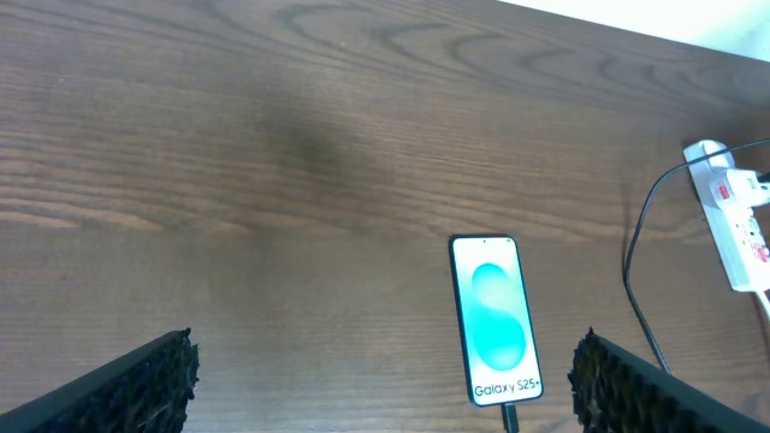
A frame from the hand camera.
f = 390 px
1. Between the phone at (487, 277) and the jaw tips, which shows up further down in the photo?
The jaw tips.
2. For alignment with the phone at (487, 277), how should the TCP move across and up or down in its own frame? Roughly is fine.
Right 99 millimeters, down 152 millimeters.
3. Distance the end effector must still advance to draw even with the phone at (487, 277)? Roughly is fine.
~252 millimeters.
